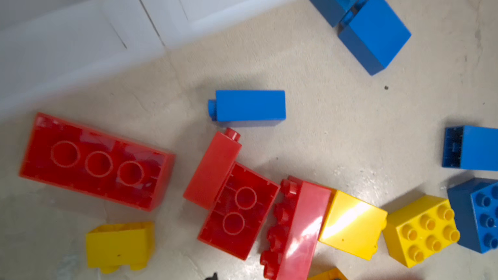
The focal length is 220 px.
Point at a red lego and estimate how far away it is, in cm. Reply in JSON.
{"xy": [83, 160], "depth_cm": 11.8}
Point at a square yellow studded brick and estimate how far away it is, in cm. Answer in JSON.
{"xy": [421, 231], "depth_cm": 15.8}
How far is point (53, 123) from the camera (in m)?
0.11
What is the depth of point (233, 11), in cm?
11.3
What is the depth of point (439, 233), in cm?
16.1
